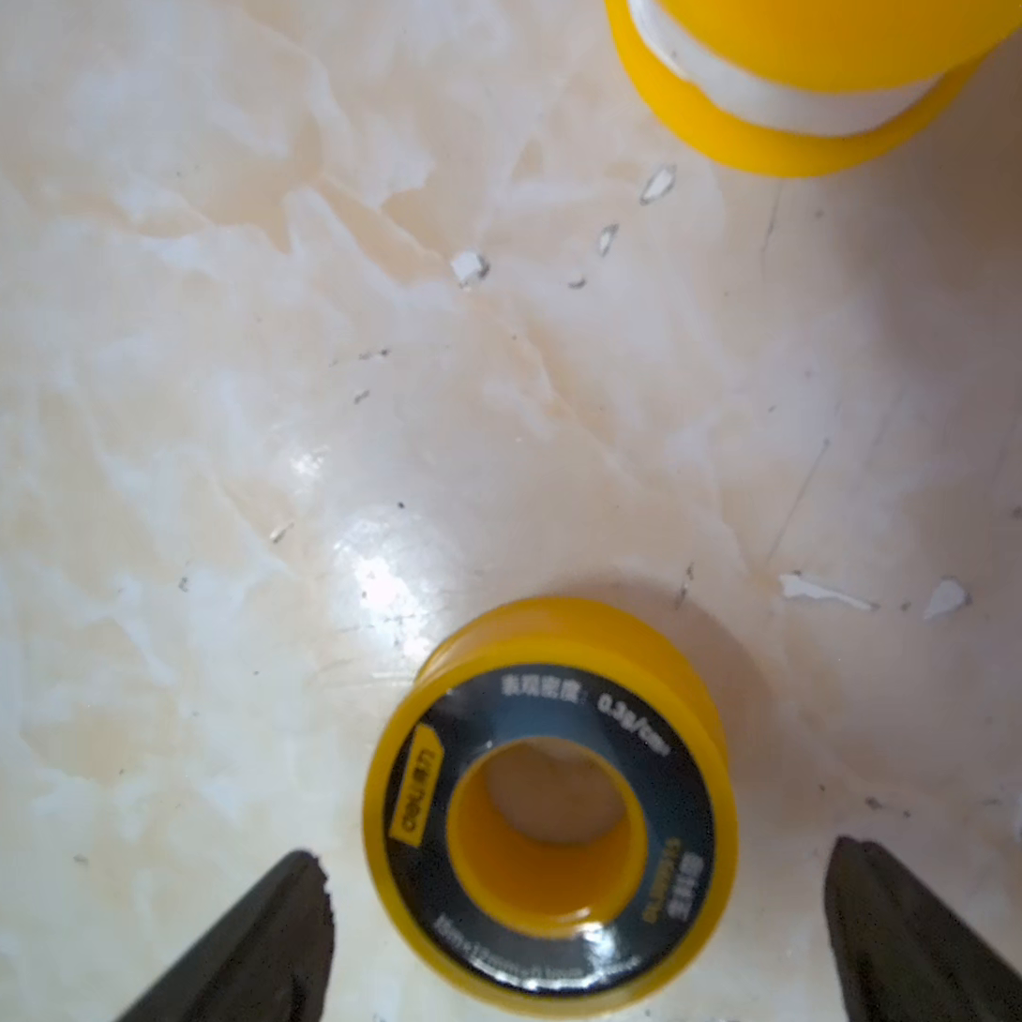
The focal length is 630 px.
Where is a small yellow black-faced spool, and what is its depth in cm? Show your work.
Pixel: (555, 928)
Edges: (363, 837), (728, 781)
Apparent size = √((728 - 363)² + (837 - 781)²) = 369 px
True size ≈ 5.3 cm
Depth = focal length · true size / apparent size = 630 · 5.3 / 369 = 9.0 cm
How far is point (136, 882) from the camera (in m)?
0.118
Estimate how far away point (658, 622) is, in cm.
10.3
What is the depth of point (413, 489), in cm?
10.4
